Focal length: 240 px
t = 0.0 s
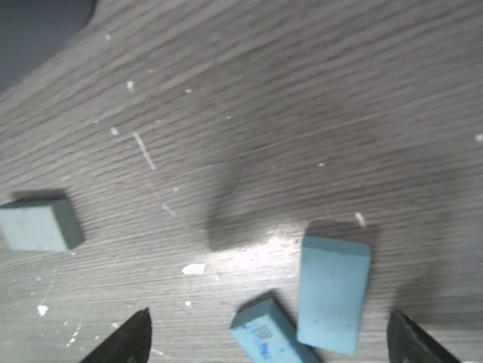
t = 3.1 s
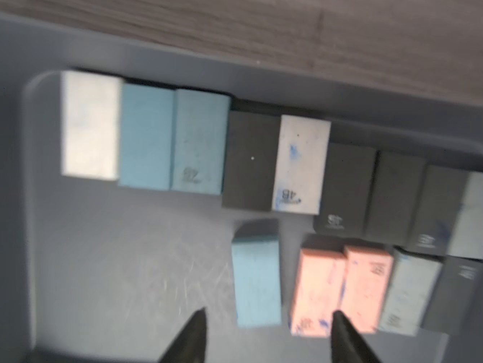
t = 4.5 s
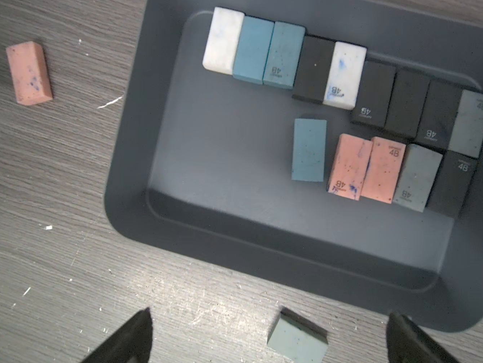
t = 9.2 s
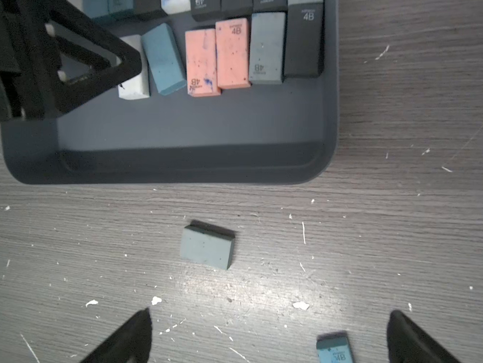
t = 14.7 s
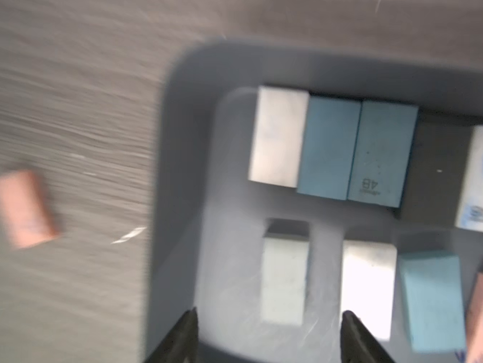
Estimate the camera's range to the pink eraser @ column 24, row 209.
around 0.156 m

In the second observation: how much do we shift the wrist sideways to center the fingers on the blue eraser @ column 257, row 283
0.010 m to the left

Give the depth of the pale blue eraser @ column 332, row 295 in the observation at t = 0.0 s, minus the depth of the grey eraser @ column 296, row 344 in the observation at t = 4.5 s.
-0.102 m

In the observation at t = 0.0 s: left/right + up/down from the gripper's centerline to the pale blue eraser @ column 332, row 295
0.022 m to the right, then 0.010 m up

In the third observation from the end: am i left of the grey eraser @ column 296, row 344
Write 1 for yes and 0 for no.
1

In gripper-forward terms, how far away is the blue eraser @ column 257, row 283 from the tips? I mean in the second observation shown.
around 0.029 m

